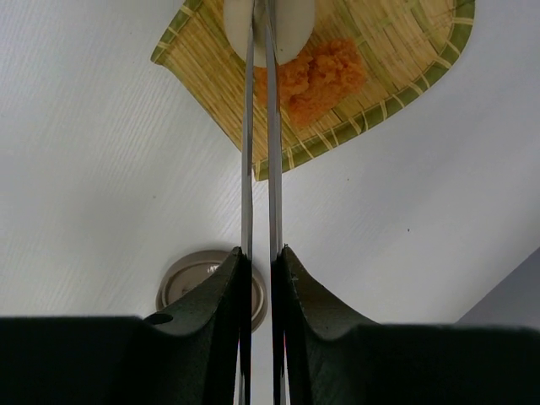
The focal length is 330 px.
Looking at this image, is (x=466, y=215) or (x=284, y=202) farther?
(x=466, y=215)

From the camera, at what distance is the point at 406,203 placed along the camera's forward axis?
335 millimetres

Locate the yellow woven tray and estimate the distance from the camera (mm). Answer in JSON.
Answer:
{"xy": [212, 76], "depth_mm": 248}

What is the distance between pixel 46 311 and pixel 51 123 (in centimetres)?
21.1

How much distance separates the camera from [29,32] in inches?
9.67

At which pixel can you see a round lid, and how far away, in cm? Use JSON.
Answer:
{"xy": [190, 279], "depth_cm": 33.9}

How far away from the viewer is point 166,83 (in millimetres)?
268

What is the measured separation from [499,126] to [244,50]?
0.856 ft

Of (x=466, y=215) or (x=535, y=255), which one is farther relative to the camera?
(x=535, y=255)

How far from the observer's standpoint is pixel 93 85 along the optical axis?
0.264 meters

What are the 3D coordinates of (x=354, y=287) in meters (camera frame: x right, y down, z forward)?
(0.097, 0.093, 0.377)

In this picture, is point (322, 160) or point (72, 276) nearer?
point (322, 160)

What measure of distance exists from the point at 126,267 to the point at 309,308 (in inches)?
12.06

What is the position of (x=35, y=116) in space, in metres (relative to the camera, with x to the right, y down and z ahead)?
(-0.194, -0.074, 0.271)

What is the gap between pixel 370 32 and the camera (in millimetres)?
258

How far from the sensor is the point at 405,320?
15.95 inches

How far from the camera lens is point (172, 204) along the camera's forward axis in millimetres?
315

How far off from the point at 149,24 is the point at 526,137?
0.352 metres

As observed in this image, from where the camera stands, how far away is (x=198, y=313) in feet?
0.248
